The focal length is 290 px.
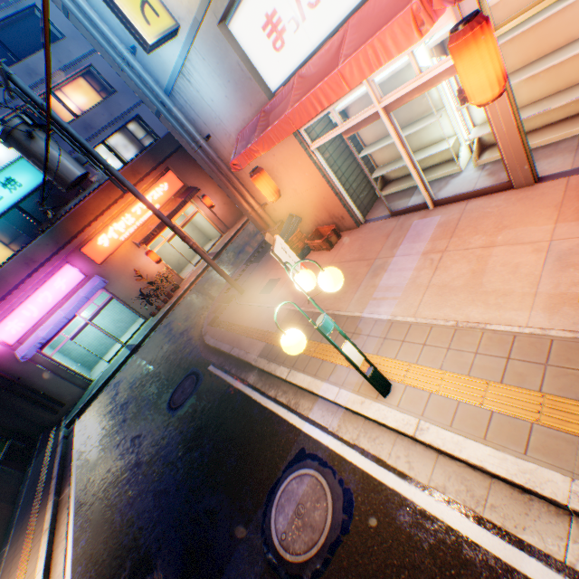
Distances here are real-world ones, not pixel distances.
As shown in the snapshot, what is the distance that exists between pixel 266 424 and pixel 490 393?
381 centimetres

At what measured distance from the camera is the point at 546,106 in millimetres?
5137

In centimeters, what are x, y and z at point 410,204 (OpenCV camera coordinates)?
(299, -212, 717)

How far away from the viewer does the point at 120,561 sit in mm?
5586

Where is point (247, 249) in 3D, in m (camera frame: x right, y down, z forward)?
(-2.16, -2.07, 14.88)

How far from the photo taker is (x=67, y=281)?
15203 millimetres

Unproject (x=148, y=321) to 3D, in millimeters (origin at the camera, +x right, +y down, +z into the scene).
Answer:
(-8443, 1928, 17375)

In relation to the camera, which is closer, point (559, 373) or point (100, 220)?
point (559, 373)

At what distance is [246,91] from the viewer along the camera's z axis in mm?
6547

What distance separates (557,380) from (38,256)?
19.3 m

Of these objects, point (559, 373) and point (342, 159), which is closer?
point (559, 373)

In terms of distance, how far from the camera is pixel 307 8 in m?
4.86

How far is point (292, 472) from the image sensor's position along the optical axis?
448 centimetres

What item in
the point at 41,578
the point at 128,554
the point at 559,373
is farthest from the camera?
the point at 41,578

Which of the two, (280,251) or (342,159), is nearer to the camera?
(280,251)

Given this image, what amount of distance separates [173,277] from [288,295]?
12.7 meters

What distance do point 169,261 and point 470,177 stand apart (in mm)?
19637

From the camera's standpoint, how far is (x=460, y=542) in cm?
279

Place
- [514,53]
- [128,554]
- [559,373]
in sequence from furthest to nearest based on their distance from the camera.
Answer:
[128,554]
[514,53]
[559,373]

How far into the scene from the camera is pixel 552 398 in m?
2.90

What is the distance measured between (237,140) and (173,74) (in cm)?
232

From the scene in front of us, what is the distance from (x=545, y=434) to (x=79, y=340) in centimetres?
2200

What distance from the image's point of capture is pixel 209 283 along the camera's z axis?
15141mm
